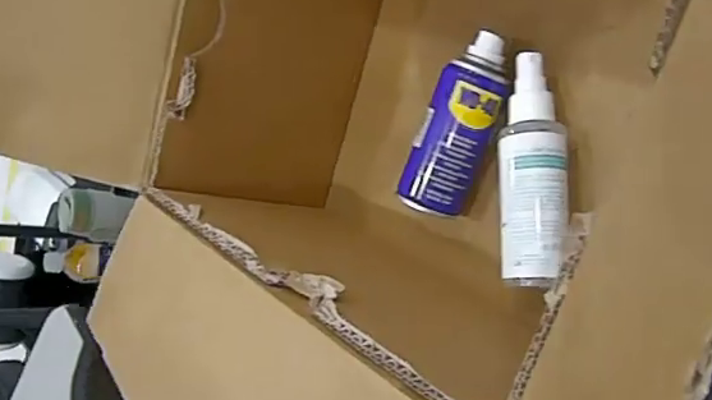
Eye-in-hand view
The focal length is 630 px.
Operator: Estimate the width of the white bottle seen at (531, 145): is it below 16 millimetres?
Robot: no
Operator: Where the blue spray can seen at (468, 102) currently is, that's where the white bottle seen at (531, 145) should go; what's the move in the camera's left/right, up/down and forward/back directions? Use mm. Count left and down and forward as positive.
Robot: (+33, -32, +35)
